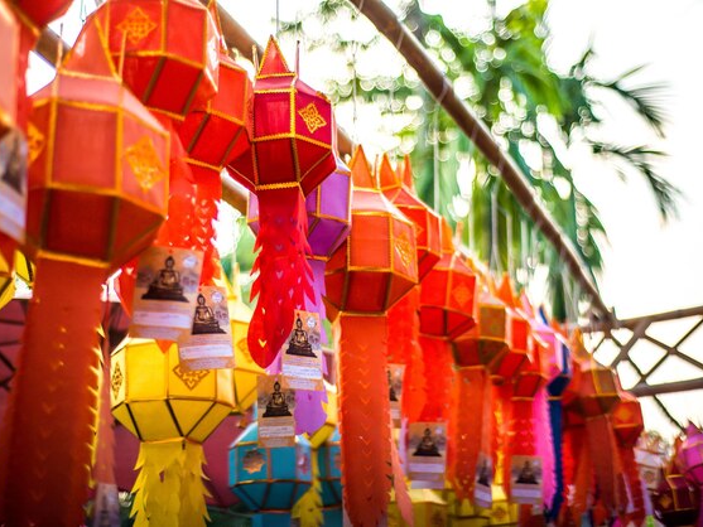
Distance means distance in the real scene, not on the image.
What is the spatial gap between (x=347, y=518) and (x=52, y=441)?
891mm

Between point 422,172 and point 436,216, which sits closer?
point 436,216

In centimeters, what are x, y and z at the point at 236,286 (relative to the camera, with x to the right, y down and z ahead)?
(-35, 7, 256)

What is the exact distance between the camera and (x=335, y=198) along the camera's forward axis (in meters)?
1.97

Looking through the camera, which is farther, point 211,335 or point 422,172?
point 422,172

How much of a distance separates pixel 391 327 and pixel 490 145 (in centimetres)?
139

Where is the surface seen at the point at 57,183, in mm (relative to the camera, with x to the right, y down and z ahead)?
(-407, -111, 1157)

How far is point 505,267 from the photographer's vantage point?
8.10 metres

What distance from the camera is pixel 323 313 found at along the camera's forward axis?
1.94 meters

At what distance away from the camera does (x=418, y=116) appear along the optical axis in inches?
348

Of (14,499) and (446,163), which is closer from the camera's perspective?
(14,499)

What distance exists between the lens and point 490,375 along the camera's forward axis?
2746mm

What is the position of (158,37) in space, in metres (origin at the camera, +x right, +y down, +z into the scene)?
(-0.33, -0.38, 1.42)

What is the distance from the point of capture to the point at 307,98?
5.81ft

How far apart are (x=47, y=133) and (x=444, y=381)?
1.58 metres

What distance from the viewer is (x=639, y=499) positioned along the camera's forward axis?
3816 mm

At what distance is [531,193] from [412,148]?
4.68 metres

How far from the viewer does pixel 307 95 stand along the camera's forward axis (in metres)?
1.78

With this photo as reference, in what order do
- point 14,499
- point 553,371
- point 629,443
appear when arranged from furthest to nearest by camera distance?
point 629,443 > point 553,371 > point 14,499

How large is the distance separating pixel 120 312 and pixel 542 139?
577 centimetres

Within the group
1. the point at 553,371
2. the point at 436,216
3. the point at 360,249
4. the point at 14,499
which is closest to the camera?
the point at 14,499

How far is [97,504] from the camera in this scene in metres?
1.30

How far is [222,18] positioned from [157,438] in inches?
43.4
